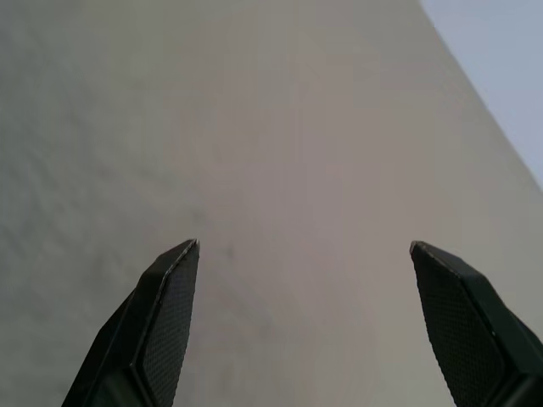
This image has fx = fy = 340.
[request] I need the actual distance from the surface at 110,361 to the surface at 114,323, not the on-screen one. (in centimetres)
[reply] 0.9 centimetres.
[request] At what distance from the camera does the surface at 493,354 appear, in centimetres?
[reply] 6.4 centimetres.
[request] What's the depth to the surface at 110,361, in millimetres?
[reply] 61 millimetres.
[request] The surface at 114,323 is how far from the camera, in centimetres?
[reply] 6.9 centimetres.
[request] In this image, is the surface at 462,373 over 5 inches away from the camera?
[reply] No.
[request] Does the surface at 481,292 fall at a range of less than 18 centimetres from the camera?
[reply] Yes.
